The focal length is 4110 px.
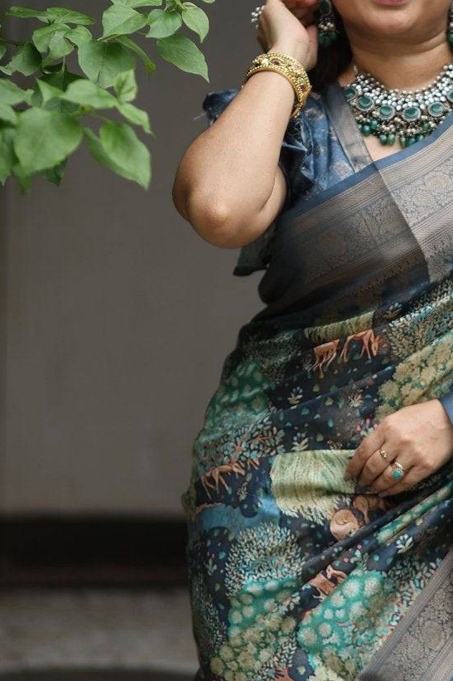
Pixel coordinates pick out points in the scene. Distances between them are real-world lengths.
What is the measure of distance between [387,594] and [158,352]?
15.3 feet

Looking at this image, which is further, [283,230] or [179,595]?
[179,595]

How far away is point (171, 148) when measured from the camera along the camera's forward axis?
9.52 m

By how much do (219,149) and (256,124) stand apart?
0.06m

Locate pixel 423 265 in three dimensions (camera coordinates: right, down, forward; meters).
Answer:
(0.24, -0.09, 5.10)

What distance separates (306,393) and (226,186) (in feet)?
1.17

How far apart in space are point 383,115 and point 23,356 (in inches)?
176

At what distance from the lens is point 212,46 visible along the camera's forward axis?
31.6ft

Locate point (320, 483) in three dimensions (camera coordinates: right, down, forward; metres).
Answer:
(0.12, 0.18, 5.16)

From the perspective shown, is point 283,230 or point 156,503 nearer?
point 283,230

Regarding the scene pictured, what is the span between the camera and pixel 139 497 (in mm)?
9823

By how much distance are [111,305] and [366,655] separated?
15.4ft

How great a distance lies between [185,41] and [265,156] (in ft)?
2.65

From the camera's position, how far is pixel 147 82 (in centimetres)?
921

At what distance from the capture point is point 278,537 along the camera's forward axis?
517 centimetres

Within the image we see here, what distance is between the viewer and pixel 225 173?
5.03 metres

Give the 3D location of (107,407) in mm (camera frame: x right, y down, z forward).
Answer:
(-283, 159, 9774)

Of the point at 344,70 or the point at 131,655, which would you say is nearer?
the point at 344,70

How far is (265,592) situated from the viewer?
16.9ft

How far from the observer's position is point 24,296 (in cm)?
969

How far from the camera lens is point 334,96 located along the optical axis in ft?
17.6
